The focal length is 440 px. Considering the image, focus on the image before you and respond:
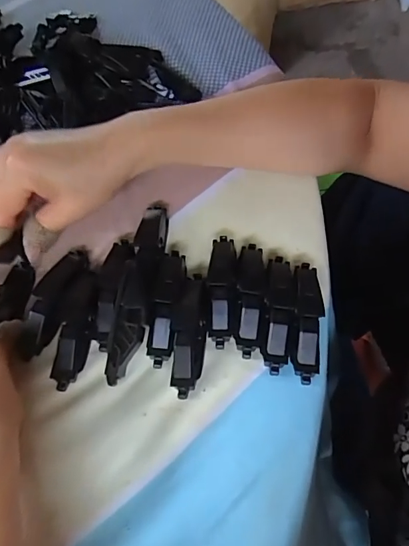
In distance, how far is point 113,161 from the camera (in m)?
0.30

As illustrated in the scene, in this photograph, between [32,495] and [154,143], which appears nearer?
[32,495]

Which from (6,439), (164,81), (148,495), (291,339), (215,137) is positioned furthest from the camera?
(164,81)

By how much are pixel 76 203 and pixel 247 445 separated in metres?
0.19

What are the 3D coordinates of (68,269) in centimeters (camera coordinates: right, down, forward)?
(-9.5, -0.4, 32.6)

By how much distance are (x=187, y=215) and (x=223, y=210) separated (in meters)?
0.03

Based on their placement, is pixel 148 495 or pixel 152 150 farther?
pixel 152 150

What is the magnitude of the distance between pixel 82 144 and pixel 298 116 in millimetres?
159

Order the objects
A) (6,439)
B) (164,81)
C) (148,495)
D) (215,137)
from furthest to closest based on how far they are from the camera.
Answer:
(164,81) → (215,137) → (148,495) → (6,439)

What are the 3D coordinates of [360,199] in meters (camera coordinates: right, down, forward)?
(0.170, -0.080, 0.463)

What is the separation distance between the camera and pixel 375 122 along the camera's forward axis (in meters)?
0.32

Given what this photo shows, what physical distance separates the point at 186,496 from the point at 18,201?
0.21 m

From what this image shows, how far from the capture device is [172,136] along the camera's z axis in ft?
1.03

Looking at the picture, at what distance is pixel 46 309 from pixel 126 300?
0.185 ft

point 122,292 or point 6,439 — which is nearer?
point 6,439

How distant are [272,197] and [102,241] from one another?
0.14m

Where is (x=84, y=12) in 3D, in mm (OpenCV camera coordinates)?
(-140, -305, 506)

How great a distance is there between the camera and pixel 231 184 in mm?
360

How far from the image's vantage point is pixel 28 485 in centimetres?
27.5

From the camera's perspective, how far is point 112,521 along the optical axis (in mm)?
260

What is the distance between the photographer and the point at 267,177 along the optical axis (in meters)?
0.36

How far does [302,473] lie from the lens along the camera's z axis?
263 mm

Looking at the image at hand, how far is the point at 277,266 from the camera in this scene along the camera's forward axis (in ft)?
1.04
